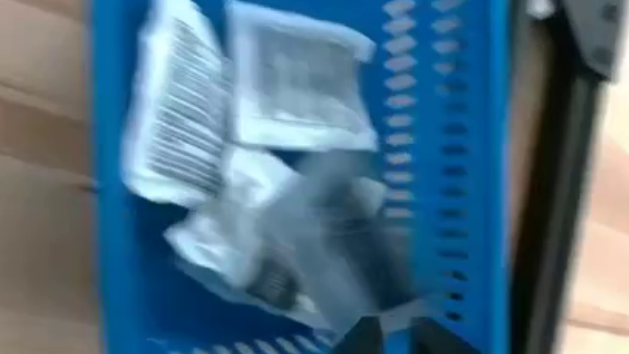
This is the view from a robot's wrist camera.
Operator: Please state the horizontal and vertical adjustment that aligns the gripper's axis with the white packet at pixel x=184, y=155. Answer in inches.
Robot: Move the gripper 2.1 inches left and 1.3 inches up.
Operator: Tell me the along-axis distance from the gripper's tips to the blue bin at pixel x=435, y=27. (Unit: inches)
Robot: Around 3.4 inches to go.
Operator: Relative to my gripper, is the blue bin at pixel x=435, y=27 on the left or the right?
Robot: Going by the photo, right.
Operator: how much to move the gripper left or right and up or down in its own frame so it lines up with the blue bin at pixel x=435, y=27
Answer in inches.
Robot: To line the gripper up with the blue bin at pixel x=435, y=27 in its own frame, it should move 0.6 inches right and 2.6 inches up.
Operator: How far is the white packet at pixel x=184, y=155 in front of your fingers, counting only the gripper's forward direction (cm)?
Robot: Estimated 2.9 centimetres.
